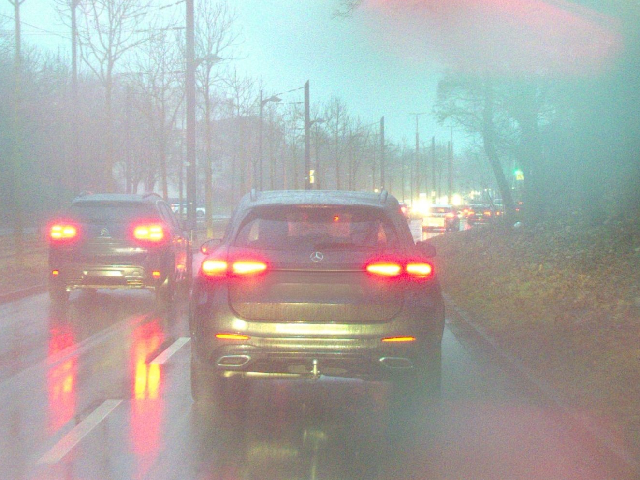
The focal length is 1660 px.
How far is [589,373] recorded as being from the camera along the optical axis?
1318 centimetres

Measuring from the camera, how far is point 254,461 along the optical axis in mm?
11110

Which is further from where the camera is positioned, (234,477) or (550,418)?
(550,418)

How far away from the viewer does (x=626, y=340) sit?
14483 mm

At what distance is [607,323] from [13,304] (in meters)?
10.2

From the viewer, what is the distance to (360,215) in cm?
1130

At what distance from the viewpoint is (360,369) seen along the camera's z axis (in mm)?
11196

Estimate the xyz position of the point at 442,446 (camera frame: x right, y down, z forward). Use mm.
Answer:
(819, 1379, 11121)

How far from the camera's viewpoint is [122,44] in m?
40.8

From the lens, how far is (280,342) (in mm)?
11231

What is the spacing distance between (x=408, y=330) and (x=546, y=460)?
1270 millimetres

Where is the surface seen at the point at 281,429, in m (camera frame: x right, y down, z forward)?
(-0.26, 1.27, 11.20)

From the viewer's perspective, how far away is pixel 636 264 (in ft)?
68.2

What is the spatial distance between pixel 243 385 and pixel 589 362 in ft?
12.2

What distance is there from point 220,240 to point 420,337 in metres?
1.51

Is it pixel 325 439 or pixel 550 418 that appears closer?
pixel 325 439

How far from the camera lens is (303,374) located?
1119cm

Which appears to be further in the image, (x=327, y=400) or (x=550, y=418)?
(x=550, y=418)

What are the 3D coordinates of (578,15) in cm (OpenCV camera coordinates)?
(423, -364, 2702)

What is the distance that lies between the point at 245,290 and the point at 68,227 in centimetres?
1298

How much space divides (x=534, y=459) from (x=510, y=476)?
205 mm
